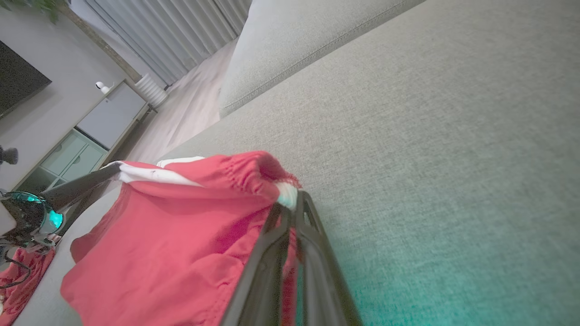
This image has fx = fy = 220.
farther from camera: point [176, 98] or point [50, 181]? Point [176, 98] sits farther back.
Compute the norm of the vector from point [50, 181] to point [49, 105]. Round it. About 0.9 m.
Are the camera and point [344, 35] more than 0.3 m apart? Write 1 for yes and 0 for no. 1
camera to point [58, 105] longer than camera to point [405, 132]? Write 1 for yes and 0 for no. 1
